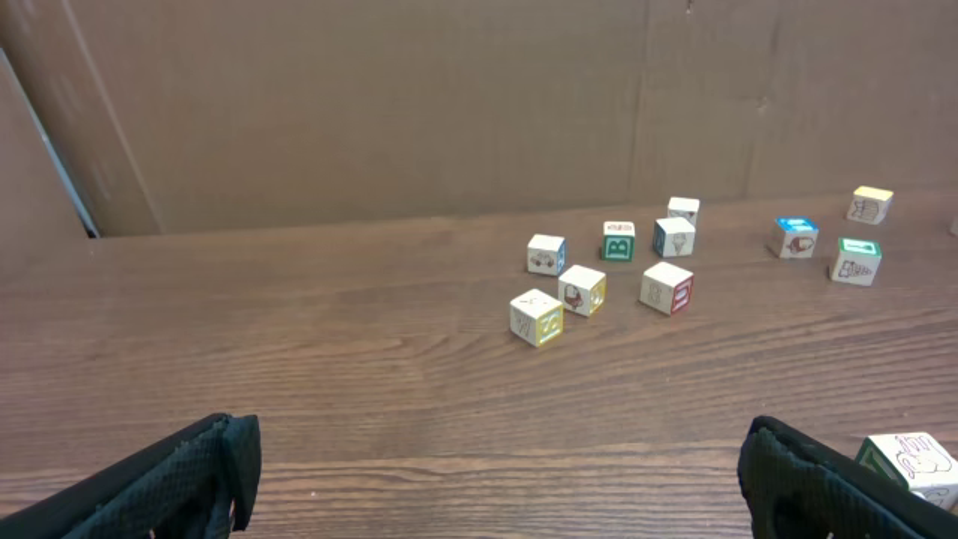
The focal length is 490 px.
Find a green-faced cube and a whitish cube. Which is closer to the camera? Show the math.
Green-faced cube: at (620, 229), depth ≈ 49.1 cm
Whitish cube: at (533, 307), depth ≈ 38.2 cm
Comparison: 38.2 < 49.1
Closer: whitish cube
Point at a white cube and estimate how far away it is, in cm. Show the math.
Pixel: (580, 282)
Edges: (559, 290), (605, 290)
Apparent size = 605 − 559 = 46 px
Real size ≈ 4.0 cm
Depth = focal length × real size ÷ apparent size = 490 × 4.0 ÷ 46 = 42.6 cm
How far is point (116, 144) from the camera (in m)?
0.64
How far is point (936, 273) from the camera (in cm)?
43.9
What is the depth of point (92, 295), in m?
0.51
